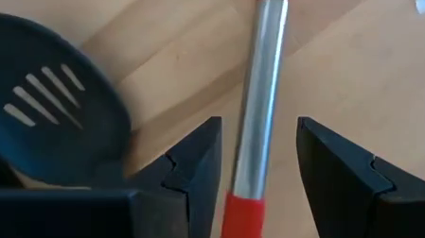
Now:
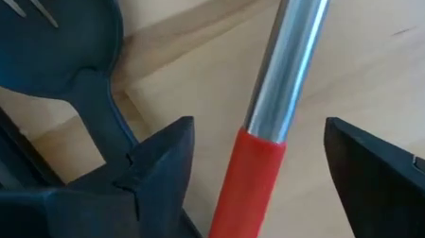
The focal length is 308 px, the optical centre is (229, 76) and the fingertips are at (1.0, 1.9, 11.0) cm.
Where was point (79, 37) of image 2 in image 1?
[98, 134]
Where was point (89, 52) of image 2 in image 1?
[105, 145]
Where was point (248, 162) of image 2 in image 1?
[237, 221]
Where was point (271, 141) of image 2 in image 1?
[252, 198]
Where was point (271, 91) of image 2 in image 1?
[247, 153]
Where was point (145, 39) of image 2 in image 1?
[148, 129]
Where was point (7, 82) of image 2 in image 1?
[41, 176]
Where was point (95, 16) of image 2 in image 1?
[109, 117]
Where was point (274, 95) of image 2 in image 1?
[250, 157]
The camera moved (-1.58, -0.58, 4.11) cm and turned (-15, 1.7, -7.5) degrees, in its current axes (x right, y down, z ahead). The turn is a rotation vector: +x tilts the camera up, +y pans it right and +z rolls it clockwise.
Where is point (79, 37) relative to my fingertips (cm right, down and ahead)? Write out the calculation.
Same point in image 1: (98, 134)
Lens distortion: small
Without the rotation = (98, 134) rotated by (15, -1.7, 7.5) degrees = (87, 35)
Shift in x = 87 - 79 = 8 px, too small to triangulate
Depth by eye ≈ 12.5 cm
Right of the camera = (x - centre x) * depth / focal length = (79 - 229) * 12.5 / 308 = -6.1 cm
Down from the camera = (y - centre y) * depth / focal length = (37 - 76) * 12.5 / 308 = -1.6 cm
From the fingertips = (right, down, depth) - fingertips = (-6.1, -1.6, 12.5) - (1.0, 1.9, 11.0) = (-7.1, -3.5, 1.5) cm
Would closing now pinch that exact spot? no
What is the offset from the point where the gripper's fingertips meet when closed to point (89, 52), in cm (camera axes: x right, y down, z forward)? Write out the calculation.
Same point in image 1: (105, 145)
Lens distortion: small
Without the rotation = (105, 145) rotated by (15, -1.7, 7.5) degrees = (94, 47)
Shift in x = 94 - 89 = 5 px, too small to triangulate
Depth by eye ≈ 12.8 cm
Right of the camera = (x - centre x) * depth / focal length = (89 - 229) * 12.8 / 308 = -5.8 cm
Down from the camera = (y - centre y) * depth / focal length = (52 - 76) * 12.8 / 308 = -1.0 cm
From the fingertips = (right, down, depth) - fingertips = (-5.8, -1.0, 12.8) - (1.0, 1.9, 11.0) = (-6.8, -2.9, 1.8) cm
Would closing now pinch that exact spot? no
